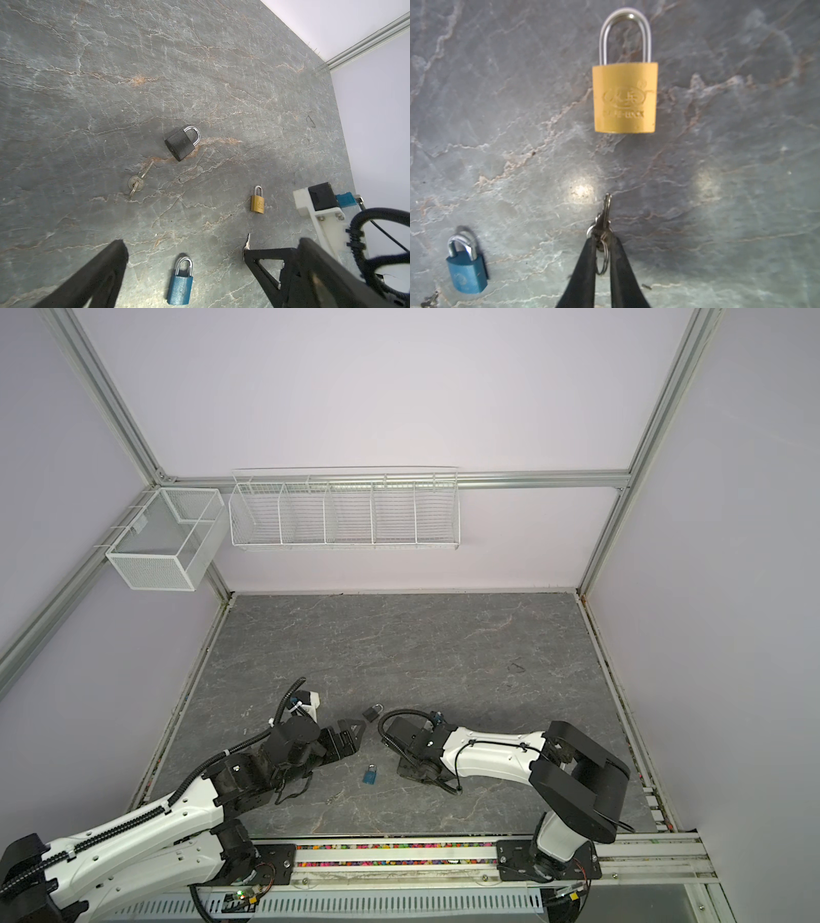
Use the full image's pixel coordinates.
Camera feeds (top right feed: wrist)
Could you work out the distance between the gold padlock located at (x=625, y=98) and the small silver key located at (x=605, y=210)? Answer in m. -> ~0.056m
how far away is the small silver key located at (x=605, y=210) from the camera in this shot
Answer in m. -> ~0.093m
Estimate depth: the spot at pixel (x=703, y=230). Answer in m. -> ~0.088m
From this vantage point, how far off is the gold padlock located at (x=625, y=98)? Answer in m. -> ~0.066m
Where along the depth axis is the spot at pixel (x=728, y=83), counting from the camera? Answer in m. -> ~0.069m
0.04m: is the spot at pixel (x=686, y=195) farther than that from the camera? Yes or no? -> Yes
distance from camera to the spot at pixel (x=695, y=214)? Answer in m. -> ~0.086m
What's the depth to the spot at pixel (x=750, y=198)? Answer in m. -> ~0.080m
